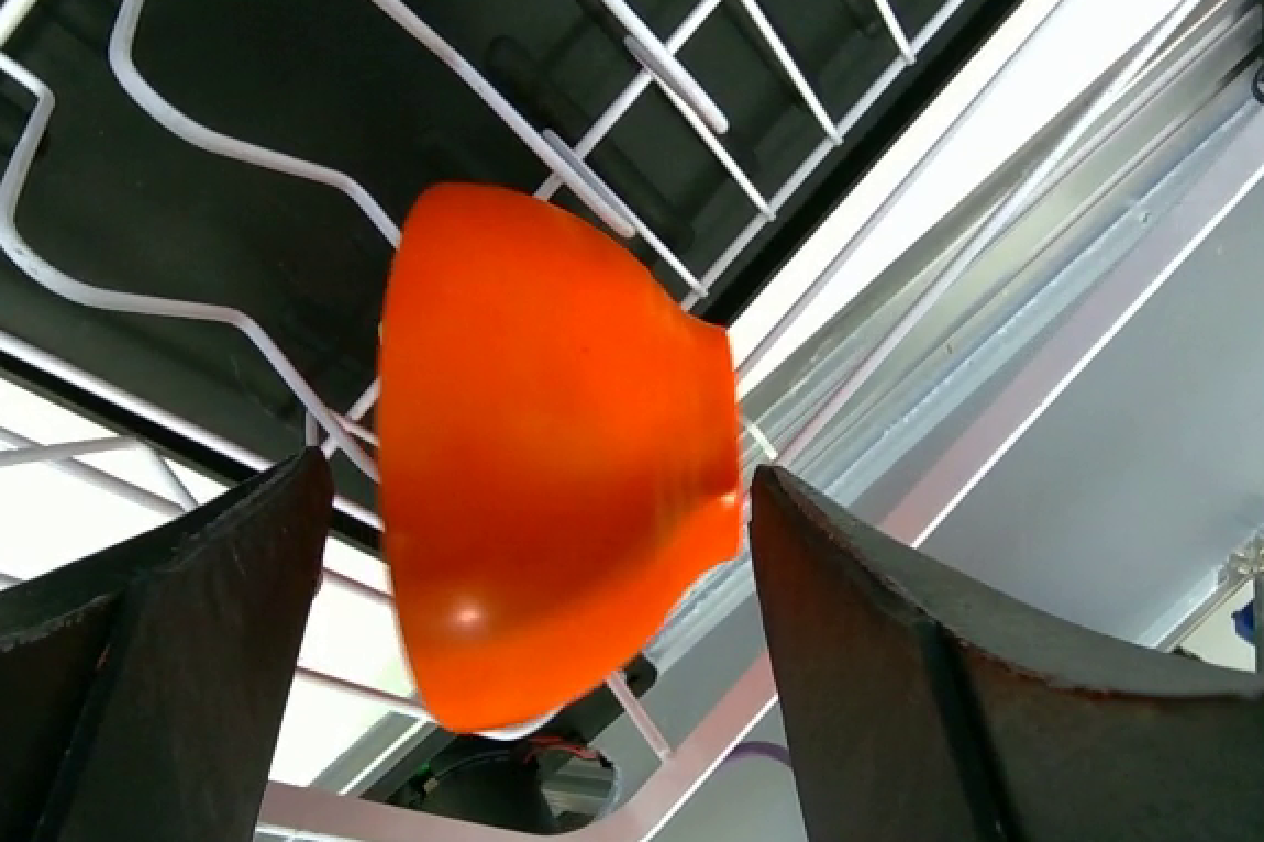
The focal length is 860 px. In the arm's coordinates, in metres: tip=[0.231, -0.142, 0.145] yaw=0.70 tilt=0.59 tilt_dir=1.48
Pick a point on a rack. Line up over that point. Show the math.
Rack: at (300, 812)
Spot straight below the gripper: (538, 479)
Offset right in the image: about -0.048 m
Offset up in the image: about -0.056 m
Image right, in the arm's axes = (cos(yaw), sin(yaw)) = (cos(0.70), sin(0.70)) = (0.765, 0.644)
Image up, in the arm's axes = (-sin(yaw), cos(yaw)) = (-0.644, 0.765)
Move = offset right * image right + offset up * image up = -0.048 * (0.765, 0.644) + (-0.056) * (-0.644, 0.765) = (-0.001, -0.074) m
New position = tip + move = (0.231, -0.142) + (-0.001, -0.074) = (0.230, -0.216) m
Distance to move = sqrt((-0.001)^2 + (-0.074)^2) = 0.074 m
Lined up to begin with (within 0.02 m)? 0.074 >= 0.02, so no
